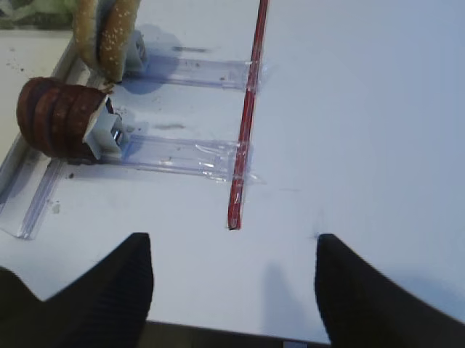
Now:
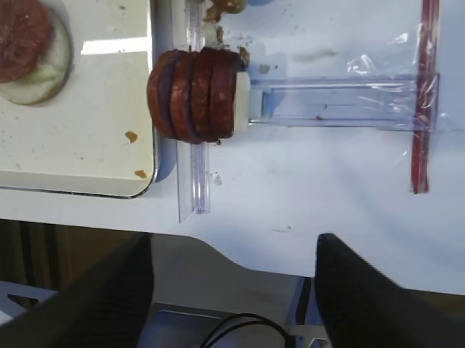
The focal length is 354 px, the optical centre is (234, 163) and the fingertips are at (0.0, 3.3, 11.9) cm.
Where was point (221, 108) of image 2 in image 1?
[79, 115]
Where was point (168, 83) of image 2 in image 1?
[43, 89]
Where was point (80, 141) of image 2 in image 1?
out of view
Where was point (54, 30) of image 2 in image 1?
out of view
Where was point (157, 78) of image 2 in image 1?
[35, 83]
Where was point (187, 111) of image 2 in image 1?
[49, 109]
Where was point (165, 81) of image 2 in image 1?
[41, 86]
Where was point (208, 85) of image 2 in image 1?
[75, 98]
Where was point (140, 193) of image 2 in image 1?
out of view
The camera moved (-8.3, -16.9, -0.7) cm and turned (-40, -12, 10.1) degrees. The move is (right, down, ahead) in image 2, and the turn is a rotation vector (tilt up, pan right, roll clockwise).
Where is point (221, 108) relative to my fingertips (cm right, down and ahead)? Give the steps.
Match in image 1: (79, 115)
Lens distortion: small
With the camera's turn undone = (79, 115) rotated by (40, 12, -10.1) degrees = (86, -165)
Disparity in y = -165 - 108 = -273 px
Pixels from centre = -165 - 163 = -328 px
Depth = (focal length * move down - pixels from centre * move ahead) / disparity = (354 * (-16.9) - (-328) * (-0.7)) / (-273) = (-5982.6 - 229.6) / (-273) = -6212.2 / (-273) = 22.8 cm
Right of the camera = (x - centre x) * depth / focal length = (221 - 234) * 22.8 / 354 = -0.8 cm
Down from the camera = (y - centre y) * depth / focal length = (108 - 163) * 22.8 / 354 = -3.5 cm
From the fingertips = (right, down, depth) - fingertips = (-0.8, -3.5, 22.8) - (0.0, 3.3, 11.9) = (-0.8, -6.8, 10.9) cm
Would the fingertips close on that exact spot? no
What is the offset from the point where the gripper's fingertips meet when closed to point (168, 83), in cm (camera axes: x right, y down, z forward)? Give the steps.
Match in image 1: (43, 89)
Lens distortion: small
With the camera's turn undone = (43, 89) rotated by (40, 12, -10.1) degrees = (28, -195)
Disparity in y = -195 - 83 = -278 px
Pixels from centre = -195 - 163 = -358 px
Depth = (focal length * move down - pixels from centre * move ahead) / disparity = (354 * (-16.9) - (-358) * (-0.7)) / (-278) = (-5982.6 - 250.6) / (-278) = -6233.2 / (-278) = 22.4 cm
Right of the camera = (x - centre x) * depth / focal length = (168 - 234) * 22.4 / 354 = -4.2 cm
Down from the camera = (y - centre y) * depth / focal length = (83 - 163) * 22.4 / 354 = -5.1 cm
From the fingertips = (right, down, depth) - fingertips = (-4.2, -5.1, 22.4) - (0.0, 3.3, 11.9) = (-4.2, -8.4, 10.5) cm
Would the fingertips close on that exact spot? no
